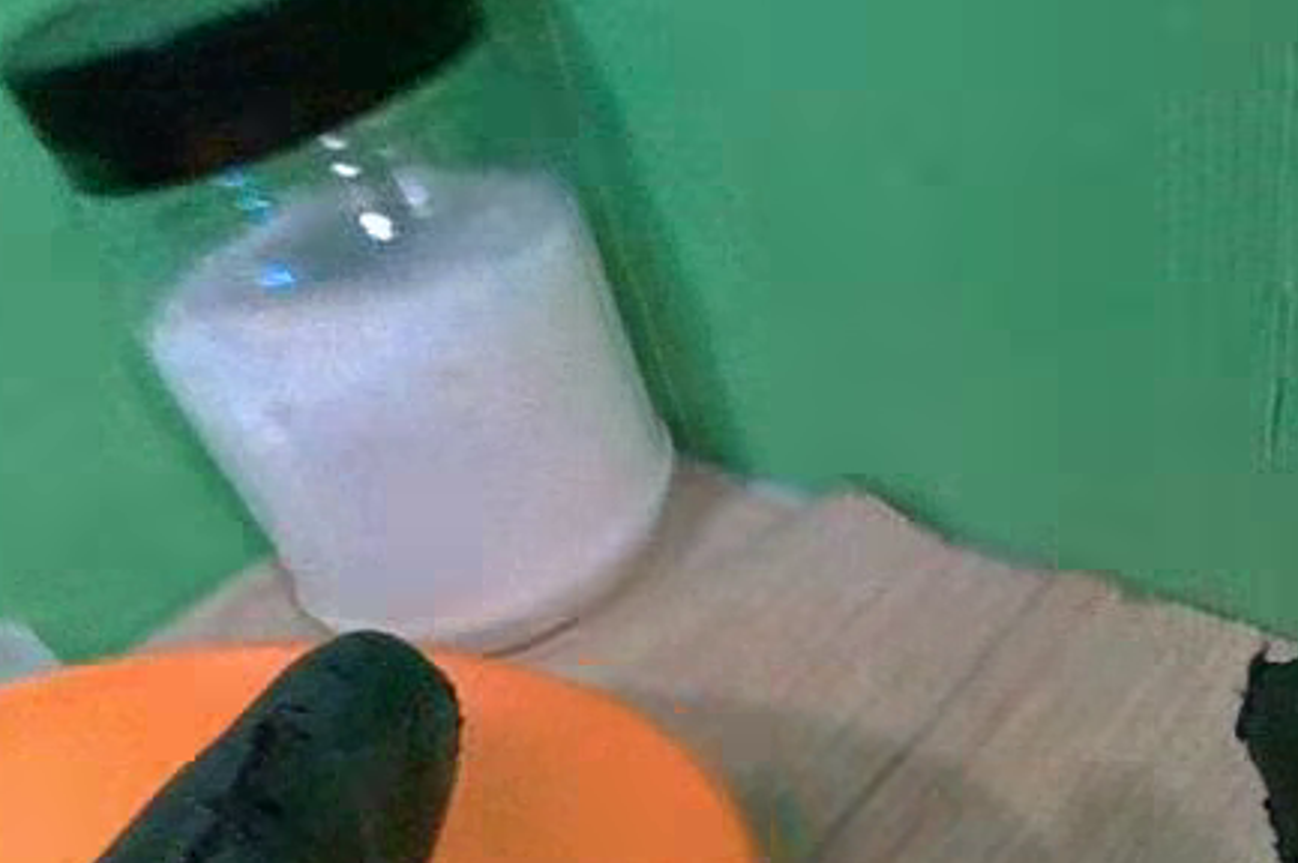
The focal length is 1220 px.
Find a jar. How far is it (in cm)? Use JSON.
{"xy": [322, 175], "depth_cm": 24.1}
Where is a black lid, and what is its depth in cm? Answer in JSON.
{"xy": [247, 46], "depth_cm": 22.2}
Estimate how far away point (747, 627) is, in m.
0.292
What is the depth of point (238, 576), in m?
0.369
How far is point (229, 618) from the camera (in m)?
0.356
